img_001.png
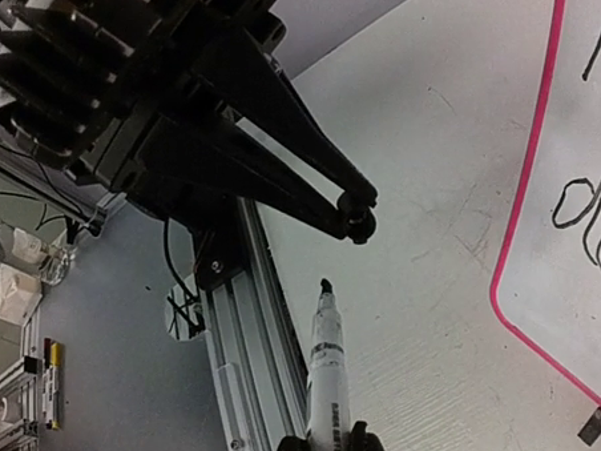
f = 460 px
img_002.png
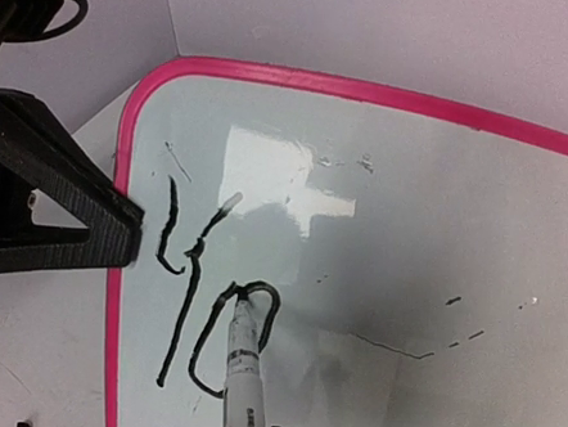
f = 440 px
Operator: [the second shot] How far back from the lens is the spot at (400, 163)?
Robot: Approx. 4.8 inches
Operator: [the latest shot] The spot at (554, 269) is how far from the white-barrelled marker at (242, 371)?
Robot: Approx. 3.7 inches
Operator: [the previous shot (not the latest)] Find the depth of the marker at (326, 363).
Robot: Approx. 4.2 inches
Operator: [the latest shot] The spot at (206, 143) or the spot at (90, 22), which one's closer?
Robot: The spot at (206, 143)
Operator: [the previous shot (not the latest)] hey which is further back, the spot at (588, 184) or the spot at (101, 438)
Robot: The spot at (101, 438)
